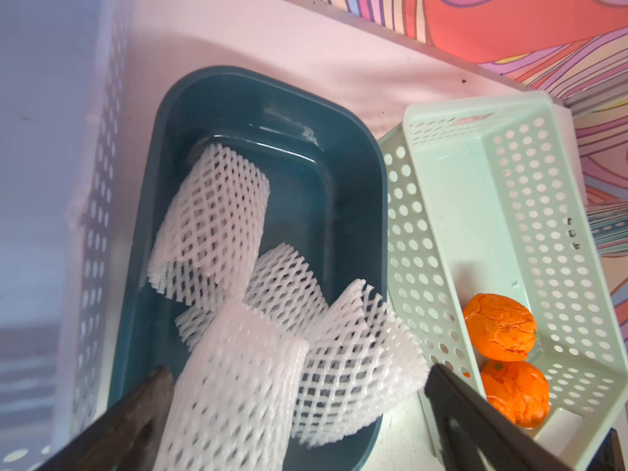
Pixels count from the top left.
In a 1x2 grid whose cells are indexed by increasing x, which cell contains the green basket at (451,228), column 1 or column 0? column 1
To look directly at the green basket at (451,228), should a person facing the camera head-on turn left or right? left
